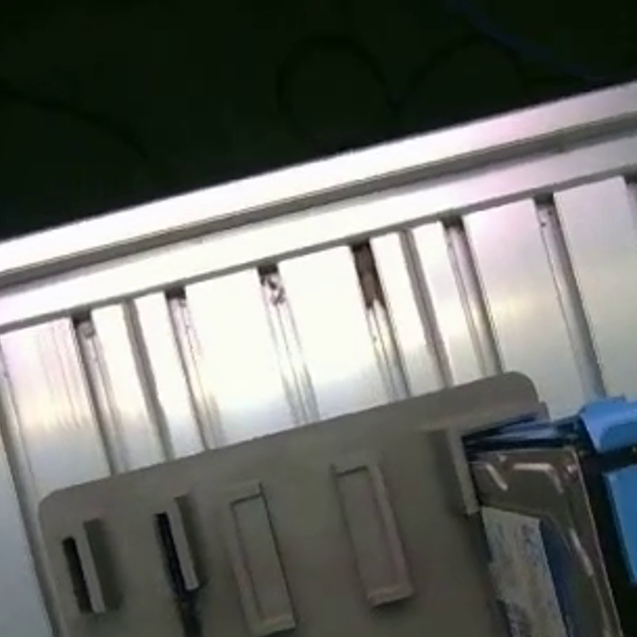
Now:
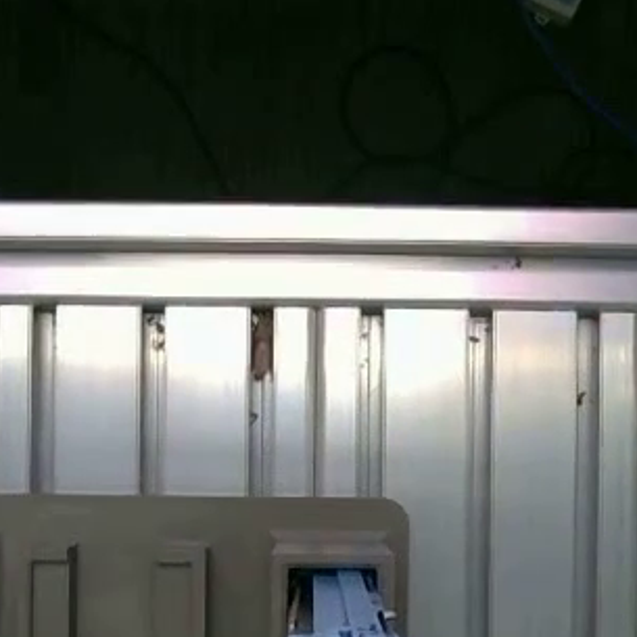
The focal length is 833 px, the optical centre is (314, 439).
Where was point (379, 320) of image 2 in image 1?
[458, 228]
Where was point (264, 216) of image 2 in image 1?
[340, 165]
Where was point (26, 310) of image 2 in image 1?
[159, 298]
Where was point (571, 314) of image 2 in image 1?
[618, 179]
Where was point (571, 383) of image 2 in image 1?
[634, 237]
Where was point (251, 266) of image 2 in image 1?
[340, 210]
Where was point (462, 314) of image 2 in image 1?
[529, 203]
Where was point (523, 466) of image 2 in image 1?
[614, 318]
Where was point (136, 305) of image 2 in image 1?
[253, 269]
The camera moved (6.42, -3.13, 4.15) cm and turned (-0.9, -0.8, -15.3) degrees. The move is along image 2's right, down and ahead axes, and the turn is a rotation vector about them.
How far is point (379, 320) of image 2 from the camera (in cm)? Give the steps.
In image 1: (458, 228)
Lens distortion: small
Corrected for the turn = (458, 228) rotated by (0.9, 0.8, 15.3) degrees = (523, 261)
Disparity in x = 523 - 379 = 144 px
Pixels from centre = 523 - 314 = 209 px
Depth = (focal length * move right - pixels from centre * move ahead) / disparity = (833 * 6.42 - 209 * 4.15) / 144 = (5347.86 - 867.35) / 144 = 4480.51 / 144 = 31.1 cm
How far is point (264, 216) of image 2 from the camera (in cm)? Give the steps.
In image 1: (340, 165)
Lens distortion: small
Corrected for the turn = (340, 165) rotated by (0.9, 0.8, 15.3) degrees = (425, 169)
Disparity in x = 425 - 264 = 161 px
Pixels from centre = 425 - 314 = 111 px
Depth = (focal length * move right - pixels from centre * move ahead) / disparity = (833 * 6.42 - 111 * 4.15) / 161 = (5347.86 - 460.65) / 161 = 4887.21 / 161 = 30.4 cm
